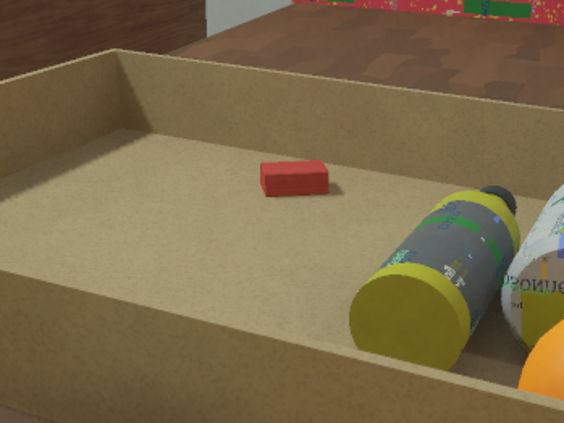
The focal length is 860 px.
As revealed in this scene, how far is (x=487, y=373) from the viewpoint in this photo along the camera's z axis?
17.10 inches

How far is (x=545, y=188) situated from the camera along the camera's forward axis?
663 millimetres

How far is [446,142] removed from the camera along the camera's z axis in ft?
2.258

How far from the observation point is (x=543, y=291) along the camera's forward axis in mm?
421

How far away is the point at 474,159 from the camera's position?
68.2cm

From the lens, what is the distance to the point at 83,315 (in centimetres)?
37.1

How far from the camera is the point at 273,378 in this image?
13.22 inches

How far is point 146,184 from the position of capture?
0.691 meters

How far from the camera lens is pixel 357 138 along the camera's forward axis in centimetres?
72.3
